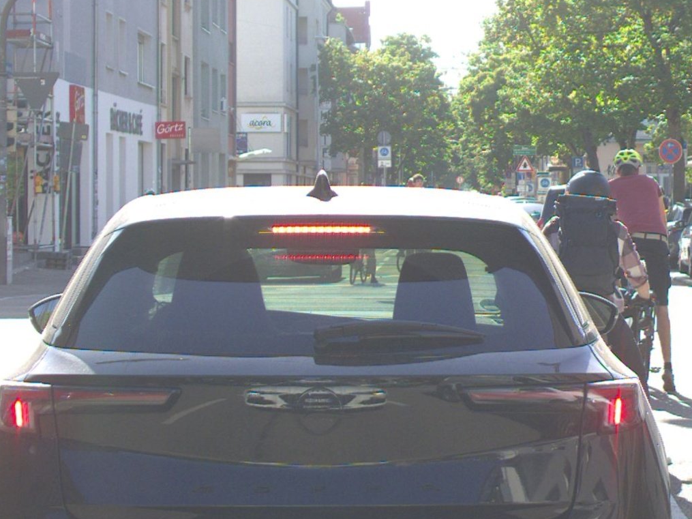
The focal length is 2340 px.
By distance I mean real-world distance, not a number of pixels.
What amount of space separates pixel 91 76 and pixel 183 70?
57.9 feet

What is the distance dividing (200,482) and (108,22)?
4714 centimetres

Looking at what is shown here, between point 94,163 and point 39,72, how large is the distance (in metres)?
6.44

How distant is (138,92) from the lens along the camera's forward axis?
56916 millimetres

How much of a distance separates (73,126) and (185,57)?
64.9 feet

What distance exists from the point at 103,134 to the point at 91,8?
381 centimetres

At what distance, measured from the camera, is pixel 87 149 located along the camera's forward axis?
47.4m

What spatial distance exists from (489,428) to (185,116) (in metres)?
62.2

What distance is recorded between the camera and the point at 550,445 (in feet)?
18.2

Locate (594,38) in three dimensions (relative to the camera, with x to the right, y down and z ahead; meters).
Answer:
(6.34, -5.60, 59.38)

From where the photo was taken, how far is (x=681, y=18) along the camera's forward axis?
5807 centimetres

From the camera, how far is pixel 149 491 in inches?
219

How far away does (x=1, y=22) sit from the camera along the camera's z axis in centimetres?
5352

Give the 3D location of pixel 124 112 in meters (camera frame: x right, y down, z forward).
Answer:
(-5.14, -3.39, 54.41)

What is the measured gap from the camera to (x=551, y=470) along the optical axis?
562 centimetres

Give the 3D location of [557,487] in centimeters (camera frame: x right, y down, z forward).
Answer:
(50, 54, 552)

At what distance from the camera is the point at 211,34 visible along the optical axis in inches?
2892

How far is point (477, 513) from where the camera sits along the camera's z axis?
546 cm
